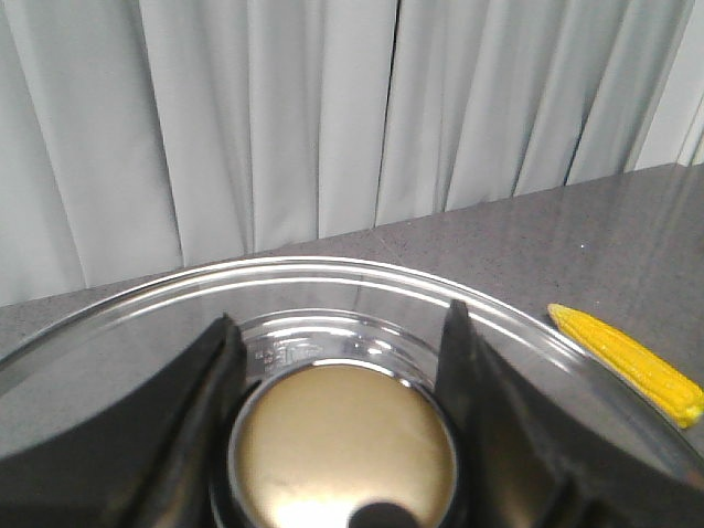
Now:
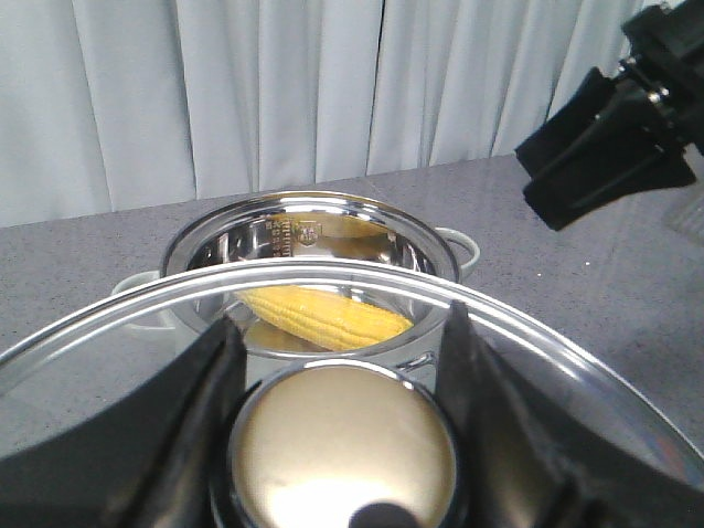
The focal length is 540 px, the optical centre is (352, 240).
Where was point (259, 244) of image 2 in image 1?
hidden
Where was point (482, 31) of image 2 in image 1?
[505, 63]
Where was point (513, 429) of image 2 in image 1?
on the gripper
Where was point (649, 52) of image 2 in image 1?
out of view
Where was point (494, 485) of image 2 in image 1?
on the gripper
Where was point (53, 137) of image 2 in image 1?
[11, 216]
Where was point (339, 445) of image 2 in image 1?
moved
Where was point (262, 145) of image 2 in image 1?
[256, 203]
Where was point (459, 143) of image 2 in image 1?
[478, 182]
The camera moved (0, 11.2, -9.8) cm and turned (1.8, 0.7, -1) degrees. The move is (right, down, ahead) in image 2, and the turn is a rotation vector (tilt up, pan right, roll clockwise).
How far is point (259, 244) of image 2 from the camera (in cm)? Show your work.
In image 1: hidden, so can't triangulate
Depth by eye ~ 50.5 cm
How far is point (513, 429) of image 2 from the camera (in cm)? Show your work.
In image 1: it moves with the camera, so can't triangulate
Depth by eye ~ 8.3 cm
